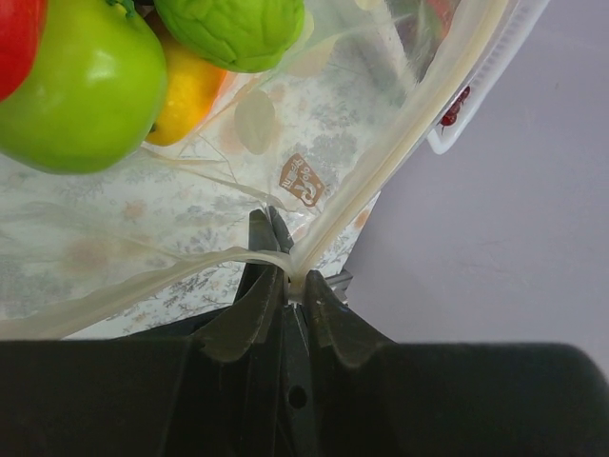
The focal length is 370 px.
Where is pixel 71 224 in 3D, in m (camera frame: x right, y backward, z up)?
(-0.174, -0.285, 0.006)

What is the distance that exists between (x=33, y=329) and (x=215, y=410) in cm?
33.8

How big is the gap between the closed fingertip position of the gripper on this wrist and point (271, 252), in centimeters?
1.3

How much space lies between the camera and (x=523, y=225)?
0.57m

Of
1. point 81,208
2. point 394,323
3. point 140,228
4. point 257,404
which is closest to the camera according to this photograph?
point 257,404

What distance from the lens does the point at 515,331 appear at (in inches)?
23.41

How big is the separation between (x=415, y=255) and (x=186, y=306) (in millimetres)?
424

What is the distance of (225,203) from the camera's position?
0.39 metres

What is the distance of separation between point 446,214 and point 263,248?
1.838 feet

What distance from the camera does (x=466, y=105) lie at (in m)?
0.47

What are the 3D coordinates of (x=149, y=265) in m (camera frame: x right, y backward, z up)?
(-0.144, -0.365, -0.032)

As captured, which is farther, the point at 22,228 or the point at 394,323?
the point at 394,323

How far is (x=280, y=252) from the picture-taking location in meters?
0.15

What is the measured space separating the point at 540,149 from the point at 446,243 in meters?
0.20

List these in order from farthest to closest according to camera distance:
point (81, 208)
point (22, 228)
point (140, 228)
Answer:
point (140, 228) > point (81, 208) > point (22, 228)

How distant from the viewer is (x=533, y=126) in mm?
557

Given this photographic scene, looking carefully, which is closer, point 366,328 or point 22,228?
point 366,328

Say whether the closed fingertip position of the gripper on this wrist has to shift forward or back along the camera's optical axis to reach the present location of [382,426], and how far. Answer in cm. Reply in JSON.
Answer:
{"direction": "back", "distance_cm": 11.2}

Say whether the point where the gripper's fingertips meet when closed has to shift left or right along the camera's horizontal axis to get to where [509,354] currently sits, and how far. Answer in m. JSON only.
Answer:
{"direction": "right", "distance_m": 0.020}

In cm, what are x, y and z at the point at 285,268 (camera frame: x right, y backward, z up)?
(-0.4, -14.9, -1.4)

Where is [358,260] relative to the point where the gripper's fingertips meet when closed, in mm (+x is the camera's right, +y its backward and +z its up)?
(125, -605, -39)

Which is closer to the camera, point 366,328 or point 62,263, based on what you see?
point 366,328

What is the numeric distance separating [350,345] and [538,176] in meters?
0.61

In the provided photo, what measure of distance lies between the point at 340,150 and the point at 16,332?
388 mm

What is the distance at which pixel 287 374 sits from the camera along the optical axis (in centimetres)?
16.1

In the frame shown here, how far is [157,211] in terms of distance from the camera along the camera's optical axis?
1.108 ft

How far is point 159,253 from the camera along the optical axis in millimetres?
366
